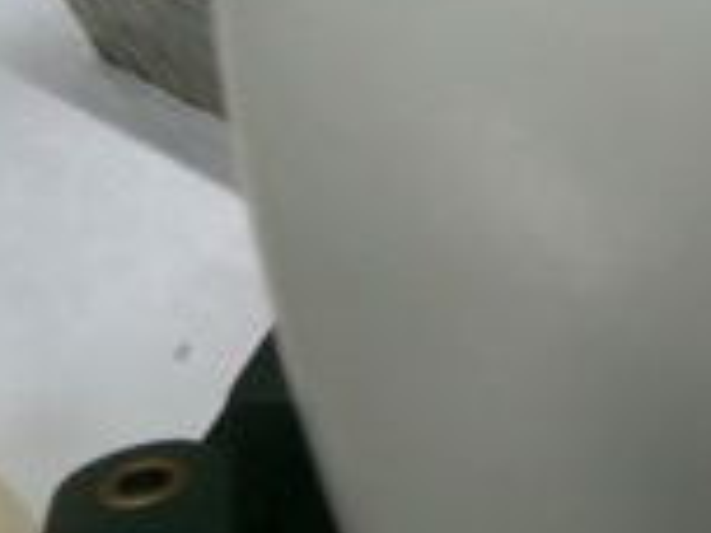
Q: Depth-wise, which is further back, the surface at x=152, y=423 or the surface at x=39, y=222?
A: The farther one is the surface at x=39, y=222.
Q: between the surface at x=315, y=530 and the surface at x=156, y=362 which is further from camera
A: The surface at x=156, y=362 is the more distant one.
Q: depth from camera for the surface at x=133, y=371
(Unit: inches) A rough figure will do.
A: 13in, roughly.
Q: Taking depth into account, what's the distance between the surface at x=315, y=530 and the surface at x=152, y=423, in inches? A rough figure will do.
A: I'd say 9in.
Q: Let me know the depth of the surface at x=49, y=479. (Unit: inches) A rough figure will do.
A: The depth is 12in.
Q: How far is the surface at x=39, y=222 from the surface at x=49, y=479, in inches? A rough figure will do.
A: It's about 4in.
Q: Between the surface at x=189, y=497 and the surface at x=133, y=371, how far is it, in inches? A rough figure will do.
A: They're about 10in apart.
